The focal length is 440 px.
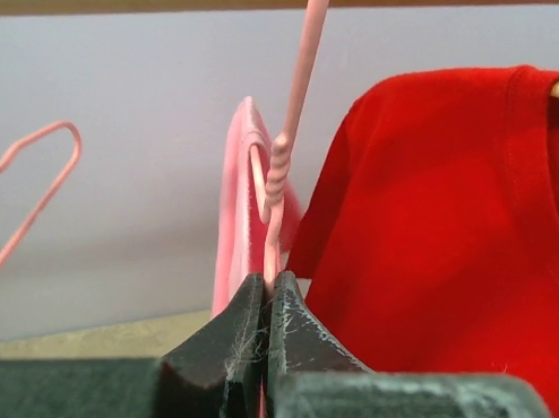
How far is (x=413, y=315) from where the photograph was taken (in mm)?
312

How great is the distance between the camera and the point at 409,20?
0.448m

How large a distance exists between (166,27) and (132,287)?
36.4 centimetres

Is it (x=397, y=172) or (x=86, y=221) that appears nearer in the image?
(x=397, y=172)

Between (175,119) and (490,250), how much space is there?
341mm

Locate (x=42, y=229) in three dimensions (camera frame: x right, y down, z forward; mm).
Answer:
(-281, 25, 530)

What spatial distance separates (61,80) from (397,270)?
352 millimetres

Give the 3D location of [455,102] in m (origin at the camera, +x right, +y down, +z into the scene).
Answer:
(0.101, -0.061, 0.248)

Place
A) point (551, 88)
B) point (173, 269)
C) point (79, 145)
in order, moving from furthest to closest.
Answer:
point (173, 269), point (79, 145), point (551, 88)

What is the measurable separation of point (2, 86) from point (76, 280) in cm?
27.5

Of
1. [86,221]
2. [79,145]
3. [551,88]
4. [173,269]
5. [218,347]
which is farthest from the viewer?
[173,269]

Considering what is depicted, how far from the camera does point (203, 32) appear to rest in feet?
1.370

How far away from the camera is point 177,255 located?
1.967 feet

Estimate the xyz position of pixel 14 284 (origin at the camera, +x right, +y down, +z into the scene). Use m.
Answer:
(-0.341, 0.097, 0.574)

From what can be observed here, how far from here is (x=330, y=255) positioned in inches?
15.36

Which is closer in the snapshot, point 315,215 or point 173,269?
point 315,215

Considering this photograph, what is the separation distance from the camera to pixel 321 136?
519 mm

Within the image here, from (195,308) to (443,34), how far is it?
504 mm

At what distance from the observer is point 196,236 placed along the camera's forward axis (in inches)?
23.02

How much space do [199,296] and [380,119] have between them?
1.463 ft

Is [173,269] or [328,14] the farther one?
[173,269]

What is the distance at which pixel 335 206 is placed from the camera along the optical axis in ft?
1.271

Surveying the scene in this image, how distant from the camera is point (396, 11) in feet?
1.443
